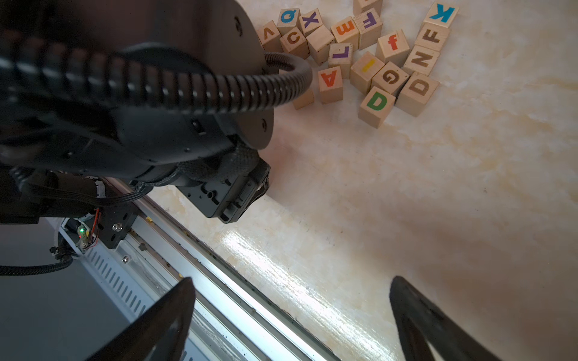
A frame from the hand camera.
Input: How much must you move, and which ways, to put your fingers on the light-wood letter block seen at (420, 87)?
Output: 14.7cm to the right, 7.0cm up, 18.5cm forward
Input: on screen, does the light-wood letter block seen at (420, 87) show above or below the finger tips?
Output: above
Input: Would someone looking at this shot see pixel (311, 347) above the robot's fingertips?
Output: no
